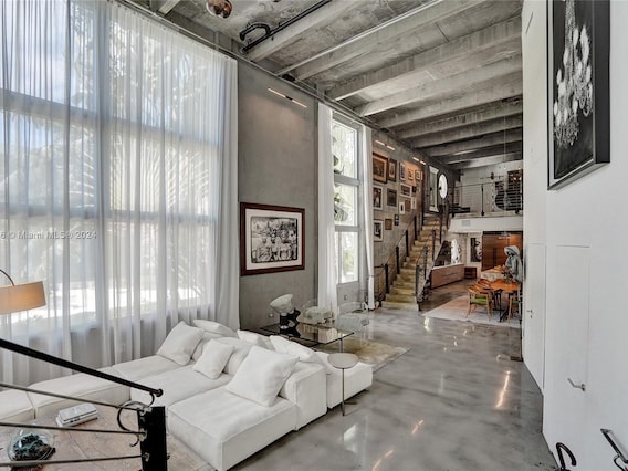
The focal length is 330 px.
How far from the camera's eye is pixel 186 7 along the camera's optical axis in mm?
4996

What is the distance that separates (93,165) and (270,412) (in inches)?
138

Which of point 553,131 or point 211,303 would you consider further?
point 211,303

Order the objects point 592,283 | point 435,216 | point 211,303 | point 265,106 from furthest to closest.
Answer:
point 435,216, point 265,106, point 211,303, point 592,283

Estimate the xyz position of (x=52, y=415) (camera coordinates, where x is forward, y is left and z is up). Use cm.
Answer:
(296, 234, -161)

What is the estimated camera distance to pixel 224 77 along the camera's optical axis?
17.9 ft

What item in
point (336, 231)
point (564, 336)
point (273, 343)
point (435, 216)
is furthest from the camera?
point (435, 216)

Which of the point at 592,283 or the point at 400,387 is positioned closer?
the point at 592,283

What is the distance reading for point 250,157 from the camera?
242 inches

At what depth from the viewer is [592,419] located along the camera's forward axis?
1.99 m

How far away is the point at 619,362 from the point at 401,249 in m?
9.95

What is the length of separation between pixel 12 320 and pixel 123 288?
43.2 inches

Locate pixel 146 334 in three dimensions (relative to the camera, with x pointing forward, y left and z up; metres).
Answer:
(4.58, 2.32, -1.37)

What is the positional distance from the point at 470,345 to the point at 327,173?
4.54m

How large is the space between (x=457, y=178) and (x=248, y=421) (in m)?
16.5

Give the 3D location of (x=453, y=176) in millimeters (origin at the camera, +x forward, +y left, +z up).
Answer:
(16416, -6800, 2878)

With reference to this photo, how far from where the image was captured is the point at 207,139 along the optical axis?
17.3ft

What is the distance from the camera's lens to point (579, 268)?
2.21 metres

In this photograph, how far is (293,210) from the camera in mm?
7002

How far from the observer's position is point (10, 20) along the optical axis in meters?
3.48

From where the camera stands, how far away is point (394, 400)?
398 centimetres

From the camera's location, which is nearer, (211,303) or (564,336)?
(564,336)

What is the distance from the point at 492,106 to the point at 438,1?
5.45m
